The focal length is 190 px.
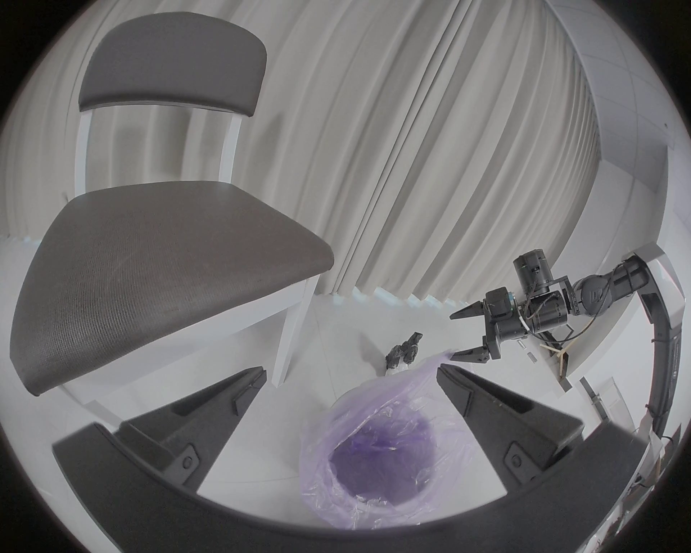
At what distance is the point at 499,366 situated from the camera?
0.922 m

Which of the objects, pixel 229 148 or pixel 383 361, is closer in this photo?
pixel 229 148

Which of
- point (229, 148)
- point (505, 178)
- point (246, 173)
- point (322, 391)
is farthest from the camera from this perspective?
point (505, 178)

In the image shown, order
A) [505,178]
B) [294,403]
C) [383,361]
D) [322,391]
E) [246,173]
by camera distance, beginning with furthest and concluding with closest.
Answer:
[505,178], [383,361], [246,173], [322,391], [294,403]

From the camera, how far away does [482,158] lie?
0.651 m

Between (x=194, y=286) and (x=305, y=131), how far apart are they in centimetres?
62.1

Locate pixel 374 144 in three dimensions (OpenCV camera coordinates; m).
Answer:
(0.097, -0.458, 0.554)

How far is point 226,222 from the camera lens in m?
0.210

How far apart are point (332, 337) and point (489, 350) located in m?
0.563

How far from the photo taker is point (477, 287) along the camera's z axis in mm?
1385

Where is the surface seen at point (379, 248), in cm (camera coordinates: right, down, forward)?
(15.5, -13.6, 86.6)

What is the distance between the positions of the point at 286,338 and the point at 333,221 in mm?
520

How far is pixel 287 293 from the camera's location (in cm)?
24.8

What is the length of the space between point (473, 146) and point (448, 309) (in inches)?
42.37

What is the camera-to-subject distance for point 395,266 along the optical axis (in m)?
1.014

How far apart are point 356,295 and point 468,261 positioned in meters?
0.771

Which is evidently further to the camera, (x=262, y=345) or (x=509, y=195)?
(x=509, y=195)

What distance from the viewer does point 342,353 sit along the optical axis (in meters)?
0.659

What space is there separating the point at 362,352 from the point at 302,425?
1.168 feet

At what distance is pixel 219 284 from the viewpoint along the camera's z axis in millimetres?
134

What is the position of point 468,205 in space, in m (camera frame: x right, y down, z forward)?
(0.655, -0.390, 0.851)

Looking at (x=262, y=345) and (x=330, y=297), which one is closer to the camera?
(x=262, y=345)

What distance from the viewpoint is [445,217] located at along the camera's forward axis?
822 millimetres
